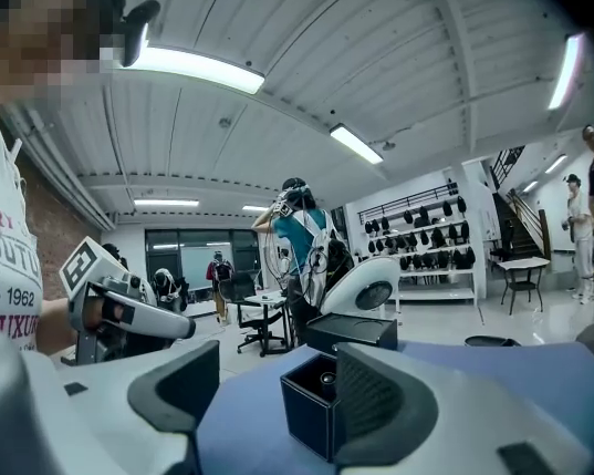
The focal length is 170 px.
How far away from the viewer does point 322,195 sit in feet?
13.464

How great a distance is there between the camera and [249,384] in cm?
29.6

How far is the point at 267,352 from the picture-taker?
63.46 inches

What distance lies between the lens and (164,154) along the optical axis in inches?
69.31

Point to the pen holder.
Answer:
(310, 410)

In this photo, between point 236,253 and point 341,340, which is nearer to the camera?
point 341,340

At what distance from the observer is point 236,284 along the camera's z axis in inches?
85.25

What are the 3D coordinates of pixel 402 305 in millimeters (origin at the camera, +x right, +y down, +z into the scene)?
(2019, 1228, 2773)

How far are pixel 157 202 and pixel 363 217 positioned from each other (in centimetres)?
447.5

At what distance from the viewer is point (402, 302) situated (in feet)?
9.483

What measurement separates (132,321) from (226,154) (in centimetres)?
257.5

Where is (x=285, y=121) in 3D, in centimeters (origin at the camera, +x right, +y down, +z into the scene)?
(-10.9, -142.1, 184.6)

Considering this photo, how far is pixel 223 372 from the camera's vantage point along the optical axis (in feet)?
4.127

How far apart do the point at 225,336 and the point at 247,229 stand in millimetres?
2836

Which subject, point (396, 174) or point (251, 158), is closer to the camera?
point (251, 158)

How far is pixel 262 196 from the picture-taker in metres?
3.333

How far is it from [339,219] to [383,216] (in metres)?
1.405

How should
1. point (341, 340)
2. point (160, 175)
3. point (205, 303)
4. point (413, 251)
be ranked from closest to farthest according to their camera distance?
point (341, 340)
point (160, 175)
point (413, 251)
point (205, 303)
